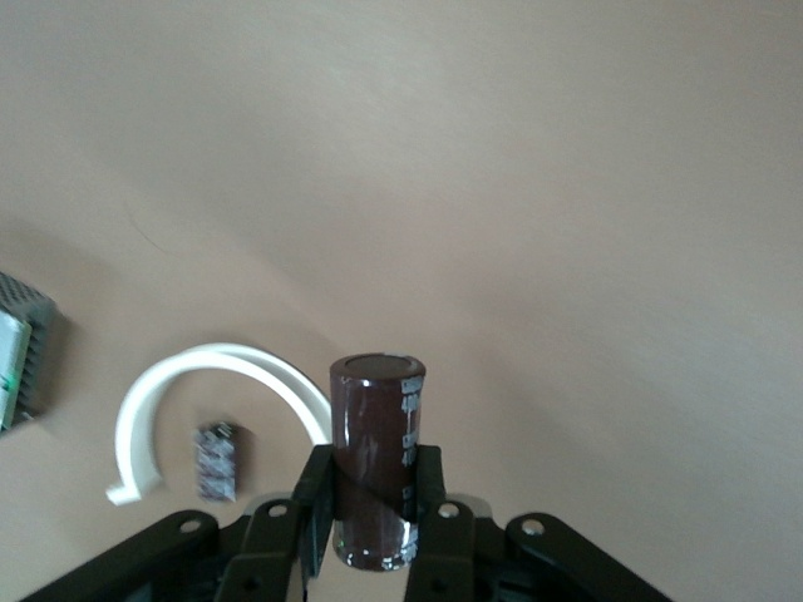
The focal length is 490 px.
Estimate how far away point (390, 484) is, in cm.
14.5
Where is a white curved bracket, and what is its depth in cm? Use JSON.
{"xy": [141, 475], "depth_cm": 34.9}
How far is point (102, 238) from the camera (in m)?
0.331
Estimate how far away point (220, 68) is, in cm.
29.0
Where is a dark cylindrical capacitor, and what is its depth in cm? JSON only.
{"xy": [374, 385], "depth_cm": 14.1}
